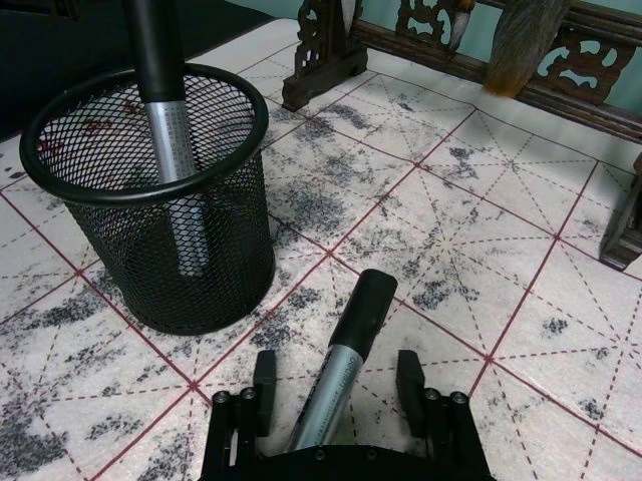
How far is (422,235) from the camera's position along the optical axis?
0.239m

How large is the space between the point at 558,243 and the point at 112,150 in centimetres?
25.3

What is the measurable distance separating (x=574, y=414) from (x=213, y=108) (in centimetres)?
21.8

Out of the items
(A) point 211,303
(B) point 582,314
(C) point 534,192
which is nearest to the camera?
(A) point 211,303

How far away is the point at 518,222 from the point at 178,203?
8.19 inches

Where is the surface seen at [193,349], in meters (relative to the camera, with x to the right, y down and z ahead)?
(-0.061, 0.053, 0.191)

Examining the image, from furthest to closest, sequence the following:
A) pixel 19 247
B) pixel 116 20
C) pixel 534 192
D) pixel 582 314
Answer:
1. pixel 116 20
2. pixel 534 192
3. pixel 19 247
4. pixel 582 314

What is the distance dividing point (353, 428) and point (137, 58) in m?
0.181

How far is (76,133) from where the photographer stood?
171mm

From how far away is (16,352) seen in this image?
18.6 centimetres

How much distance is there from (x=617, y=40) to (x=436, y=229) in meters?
0.135

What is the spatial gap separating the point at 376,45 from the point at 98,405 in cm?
28.8

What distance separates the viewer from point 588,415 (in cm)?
17.4

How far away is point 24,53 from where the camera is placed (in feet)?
1.271

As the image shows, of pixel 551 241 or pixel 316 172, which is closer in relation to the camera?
pixel 551 241

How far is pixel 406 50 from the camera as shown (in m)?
0.281

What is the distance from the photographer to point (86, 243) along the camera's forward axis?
232 mm

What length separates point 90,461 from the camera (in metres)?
0.158

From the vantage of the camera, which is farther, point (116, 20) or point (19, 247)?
point (116, 20)

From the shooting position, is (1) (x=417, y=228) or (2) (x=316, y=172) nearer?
(1) (x=417, y=228)

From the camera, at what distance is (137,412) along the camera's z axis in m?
0.171

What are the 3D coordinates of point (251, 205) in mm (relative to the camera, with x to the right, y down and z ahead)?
(-28, -15, 167)

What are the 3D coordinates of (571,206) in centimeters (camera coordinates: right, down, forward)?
(16.7, -2.2, 25.9)
